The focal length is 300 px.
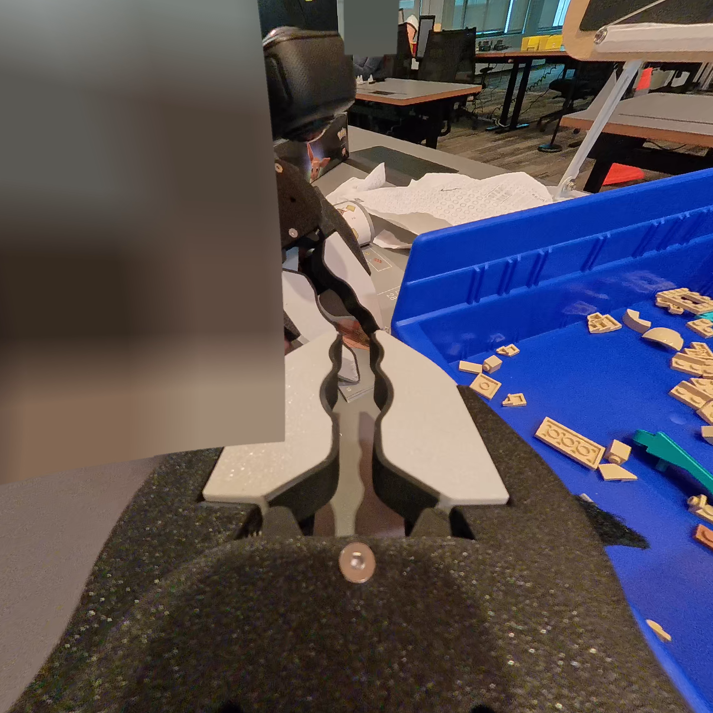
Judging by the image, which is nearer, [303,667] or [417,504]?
[303,667]

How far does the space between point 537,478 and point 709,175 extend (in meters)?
0.265

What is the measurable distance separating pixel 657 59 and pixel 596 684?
504mm

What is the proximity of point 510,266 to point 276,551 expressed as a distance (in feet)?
0.632

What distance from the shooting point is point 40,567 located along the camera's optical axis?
0.153 meters

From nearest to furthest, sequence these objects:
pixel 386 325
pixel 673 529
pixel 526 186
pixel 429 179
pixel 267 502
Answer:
pixel 267 502 → pixel 673 529 → pixel 386 325 → pixel 526 186 → pixel 429 179

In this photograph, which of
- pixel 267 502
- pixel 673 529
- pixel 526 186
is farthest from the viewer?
pixel 526 186

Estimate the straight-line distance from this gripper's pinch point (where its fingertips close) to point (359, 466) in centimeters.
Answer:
8.3

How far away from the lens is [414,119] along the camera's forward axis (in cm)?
233.7

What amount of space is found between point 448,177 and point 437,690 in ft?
1.561

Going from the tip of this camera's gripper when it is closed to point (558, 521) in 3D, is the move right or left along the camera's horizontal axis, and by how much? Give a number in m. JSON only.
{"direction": "right", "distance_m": 0.041}

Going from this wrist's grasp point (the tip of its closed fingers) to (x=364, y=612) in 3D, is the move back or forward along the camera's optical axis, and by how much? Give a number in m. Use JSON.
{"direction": "back", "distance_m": 0.100}

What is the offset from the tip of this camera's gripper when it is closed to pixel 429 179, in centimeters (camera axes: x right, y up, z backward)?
(10.2, 23.8, -27.5)

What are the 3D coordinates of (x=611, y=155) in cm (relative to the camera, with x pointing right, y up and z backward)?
(110.0, 86.6, -129.1)

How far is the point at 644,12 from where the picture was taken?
0.959 ft

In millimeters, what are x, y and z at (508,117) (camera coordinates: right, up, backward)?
(2072, 3256, -4076)

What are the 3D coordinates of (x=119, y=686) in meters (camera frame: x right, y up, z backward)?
(-0.030, -0.042, -0.038)

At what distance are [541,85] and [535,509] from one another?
6391 mm

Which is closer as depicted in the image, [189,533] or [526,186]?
[189,533]

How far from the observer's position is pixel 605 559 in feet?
0.178

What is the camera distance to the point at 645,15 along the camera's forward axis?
0.292 m

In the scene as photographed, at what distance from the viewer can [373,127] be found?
8.333 ft

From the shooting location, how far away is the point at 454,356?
0.221 m

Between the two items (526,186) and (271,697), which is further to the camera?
(526,186)

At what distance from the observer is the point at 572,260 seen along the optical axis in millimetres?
200

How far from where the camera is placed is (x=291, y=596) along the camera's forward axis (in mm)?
46
